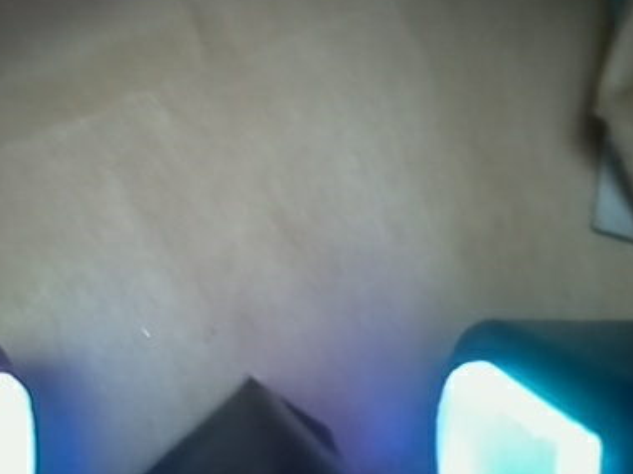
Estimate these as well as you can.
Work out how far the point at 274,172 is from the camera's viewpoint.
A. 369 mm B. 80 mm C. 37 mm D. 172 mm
B
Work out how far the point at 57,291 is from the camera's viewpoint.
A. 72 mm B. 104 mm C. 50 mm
A
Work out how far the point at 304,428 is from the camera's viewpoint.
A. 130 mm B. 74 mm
B
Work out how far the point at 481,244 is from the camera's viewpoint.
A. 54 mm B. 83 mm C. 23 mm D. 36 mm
B
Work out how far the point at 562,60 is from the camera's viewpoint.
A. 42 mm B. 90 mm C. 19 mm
B
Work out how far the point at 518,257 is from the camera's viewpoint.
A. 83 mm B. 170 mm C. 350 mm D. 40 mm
A
